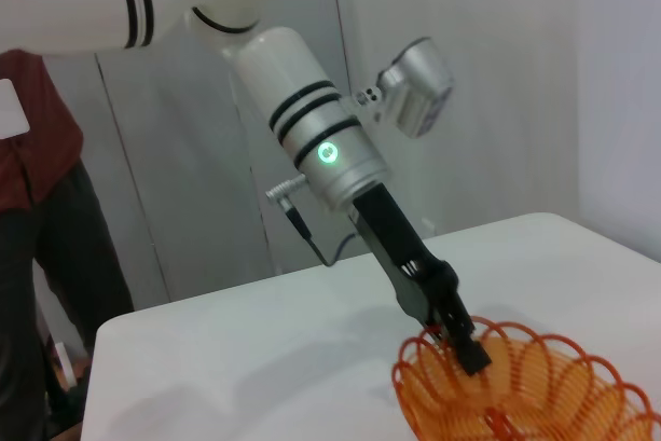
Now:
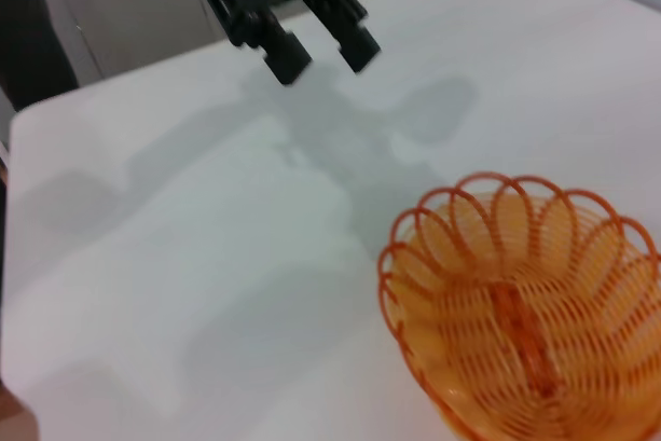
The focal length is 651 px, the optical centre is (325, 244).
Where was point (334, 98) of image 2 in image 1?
[390, 328]
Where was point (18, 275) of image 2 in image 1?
out of view
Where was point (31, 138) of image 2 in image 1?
[114, 345]
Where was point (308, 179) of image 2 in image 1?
[365, 401]
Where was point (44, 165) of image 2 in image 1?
[123, 370]
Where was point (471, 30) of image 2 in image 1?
[516, 277]
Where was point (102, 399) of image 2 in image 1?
out of view
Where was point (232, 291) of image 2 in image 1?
out of view
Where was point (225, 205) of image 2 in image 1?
[286, 419]
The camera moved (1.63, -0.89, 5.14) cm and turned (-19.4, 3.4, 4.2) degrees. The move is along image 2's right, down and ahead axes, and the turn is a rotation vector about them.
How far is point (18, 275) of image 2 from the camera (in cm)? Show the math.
Match in image 1: out of view, so can't triangulate
Depth ≈ 49.1 cm
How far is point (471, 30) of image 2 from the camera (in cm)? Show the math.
Match in image 1: (516, 277)
Lens distortion: small
Without the rotation = (516, 277) rotated by (19.4, -3.4, -4.2) degrees = (476, 39)
Disparity in y = 39 − 30 = 9 px, too small to triangulate
Depth ≈ 65.9 cm
